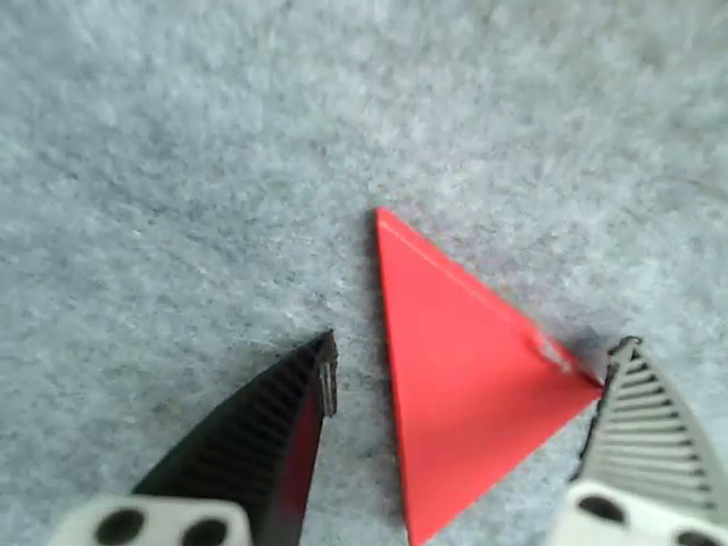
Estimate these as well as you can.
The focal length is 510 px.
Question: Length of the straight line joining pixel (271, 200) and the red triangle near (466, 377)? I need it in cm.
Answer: 5.7

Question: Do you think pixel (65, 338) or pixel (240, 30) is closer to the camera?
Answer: pixel (240, 30)

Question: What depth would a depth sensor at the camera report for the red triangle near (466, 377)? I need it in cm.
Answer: 11.5

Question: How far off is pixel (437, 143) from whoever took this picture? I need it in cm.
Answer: 10.2

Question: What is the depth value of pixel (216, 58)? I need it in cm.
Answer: 9.5

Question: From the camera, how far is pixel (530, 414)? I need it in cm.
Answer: 11.7

